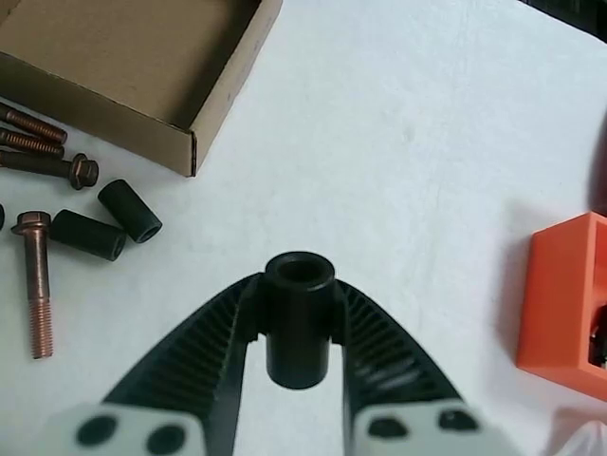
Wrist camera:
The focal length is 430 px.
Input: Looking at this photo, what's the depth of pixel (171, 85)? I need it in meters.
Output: 0.277 meters.
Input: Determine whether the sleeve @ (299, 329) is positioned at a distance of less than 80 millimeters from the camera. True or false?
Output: False.
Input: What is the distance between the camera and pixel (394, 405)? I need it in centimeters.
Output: 8.1 centimeters.
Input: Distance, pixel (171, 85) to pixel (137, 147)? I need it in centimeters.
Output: 5.4 centimeters.
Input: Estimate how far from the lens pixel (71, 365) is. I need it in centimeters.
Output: 21.7 centimeters.
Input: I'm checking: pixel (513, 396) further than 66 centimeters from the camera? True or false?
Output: False.
